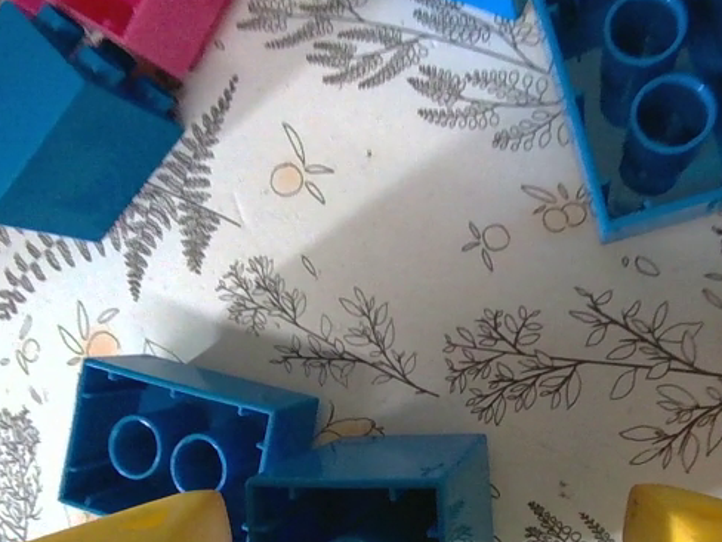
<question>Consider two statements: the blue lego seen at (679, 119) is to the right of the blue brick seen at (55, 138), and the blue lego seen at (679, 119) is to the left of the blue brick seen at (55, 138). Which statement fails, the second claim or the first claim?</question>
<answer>the second claim</answer>
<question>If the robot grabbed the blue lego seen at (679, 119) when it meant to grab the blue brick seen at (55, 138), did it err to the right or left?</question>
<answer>right</answer>
